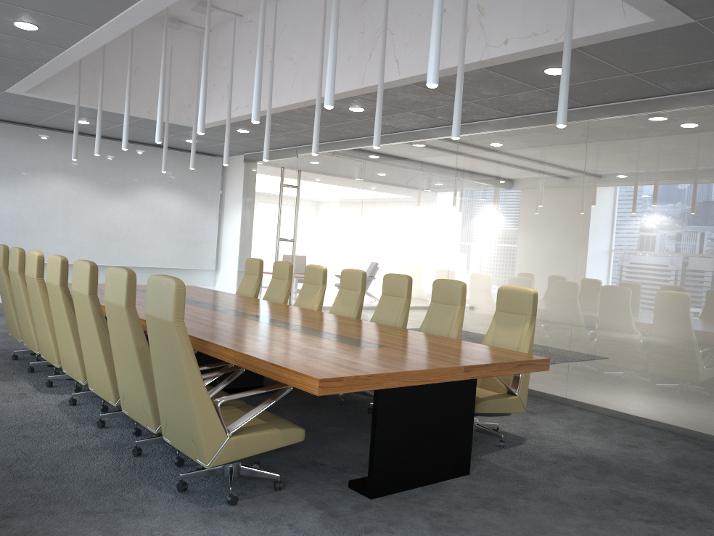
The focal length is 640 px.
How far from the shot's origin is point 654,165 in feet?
22.7

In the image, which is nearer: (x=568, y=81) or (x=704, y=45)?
(x=568, y=81)

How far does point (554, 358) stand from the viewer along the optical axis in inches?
306

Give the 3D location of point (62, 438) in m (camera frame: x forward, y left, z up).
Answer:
(5.06, 2.32, -1.34)

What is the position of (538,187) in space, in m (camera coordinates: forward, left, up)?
(8.03, -2.25, 1.00)

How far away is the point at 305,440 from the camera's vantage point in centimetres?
547

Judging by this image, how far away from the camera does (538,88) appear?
687 centimetres

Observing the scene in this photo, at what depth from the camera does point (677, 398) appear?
21.8 ft

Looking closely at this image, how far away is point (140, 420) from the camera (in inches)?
183

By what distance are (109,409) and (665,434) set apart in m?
5.49

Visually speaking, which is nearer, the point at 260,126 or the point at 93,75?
the point at 93,75

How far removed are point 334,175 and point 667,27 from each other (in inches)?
272

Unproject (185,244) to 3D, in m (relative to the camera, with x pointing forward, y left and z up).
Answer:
(13.79, 3.69, 0.51)

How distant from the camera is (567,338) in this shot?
7.65m

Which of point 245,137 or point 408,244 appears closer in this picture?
point 408,244

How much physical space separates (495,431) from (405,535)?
2.51m

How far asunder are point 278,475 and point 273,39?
5291 millimetres

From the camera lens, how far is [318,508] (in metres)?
4.07

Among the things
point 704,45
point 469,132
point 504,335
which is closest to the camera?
point 704,45

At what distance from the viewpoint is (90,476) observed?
4.32 m

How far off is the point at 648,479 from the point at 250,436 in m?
3.22

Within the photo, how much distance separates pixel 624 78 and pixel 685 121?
931 millimetres

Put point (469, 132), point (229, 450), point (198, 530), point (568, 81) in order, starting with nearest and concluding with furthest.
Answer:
point (198, 530) < point (229, 450) < point (568, 81) < point (469, 132)
